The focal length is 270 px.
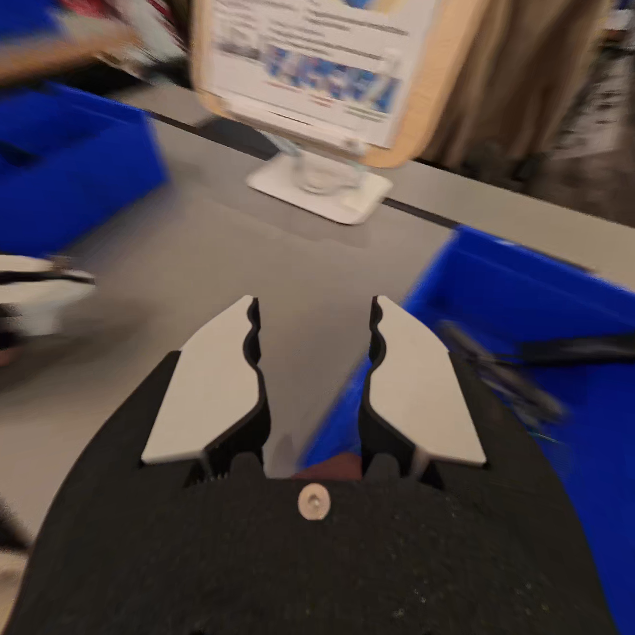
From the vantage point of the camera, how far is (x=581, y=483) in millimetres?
227

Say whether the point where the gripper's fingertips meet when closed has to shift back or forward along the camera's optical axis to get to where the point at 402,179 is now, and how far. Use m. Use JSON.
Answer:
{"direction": "forward", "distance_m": 0.378}

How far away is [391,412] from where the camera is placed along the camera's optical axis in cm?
7.0

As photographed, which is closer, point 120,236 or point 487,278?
point 487,278

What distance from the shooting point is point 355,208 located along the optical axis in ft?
1.504

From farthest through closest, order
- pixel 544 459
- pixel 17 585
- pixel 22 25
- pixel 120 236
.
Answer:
pixel 22 25
pixel 120 236
pixel 17 585
pixel 544 459

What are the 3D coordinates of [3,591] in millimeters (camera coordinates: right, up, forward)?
(-295, -258, 250)

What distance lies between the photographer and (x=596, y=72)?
140.8 centimetres

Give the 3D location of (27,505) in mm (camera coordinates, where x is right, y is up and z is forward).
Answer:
(-241, -156, 222)

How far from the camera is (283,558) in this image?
43 millimetres

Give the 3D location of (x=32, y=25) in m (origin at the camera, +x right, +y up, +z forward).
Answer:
(-0.662, 0.678, 0.618)

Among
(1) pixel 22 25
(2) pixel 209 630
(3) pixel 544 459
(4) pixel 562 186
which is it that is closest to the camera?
(2) pixel 209 630

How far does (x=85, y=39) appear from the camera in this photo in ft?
2.023

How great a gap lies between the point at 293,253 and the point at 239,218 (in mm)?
122

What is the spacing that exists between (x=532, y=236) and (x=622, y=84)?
1.930 m

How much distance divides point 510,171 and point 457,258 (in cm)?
230.5

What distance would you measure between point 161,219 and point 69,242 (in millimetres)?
128

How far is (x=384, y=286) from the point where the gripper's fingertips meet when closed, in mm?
245

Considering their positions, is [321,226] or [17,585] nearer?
[17,585]

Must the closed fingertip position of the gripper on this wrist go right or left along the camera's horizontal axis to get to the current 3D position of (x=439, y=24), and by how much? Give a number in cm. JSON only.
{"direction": "right", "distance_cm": 12.1}

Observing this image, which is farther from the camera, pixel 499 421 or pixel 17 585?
pixel 17 585

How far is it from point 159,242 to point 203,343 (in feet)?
1.261

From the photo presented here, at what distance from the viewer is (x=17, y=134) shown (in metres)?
0.432

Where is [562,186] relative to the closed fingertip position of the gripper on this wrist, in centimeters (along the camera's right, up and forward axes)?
(173.6, 91.6, 174.2)

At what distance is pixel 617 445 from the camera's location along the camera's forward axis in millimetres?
220

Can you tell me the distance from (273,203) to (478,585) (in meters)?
0.497

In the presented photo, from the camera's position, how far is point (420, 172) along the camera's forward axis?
0.538 m
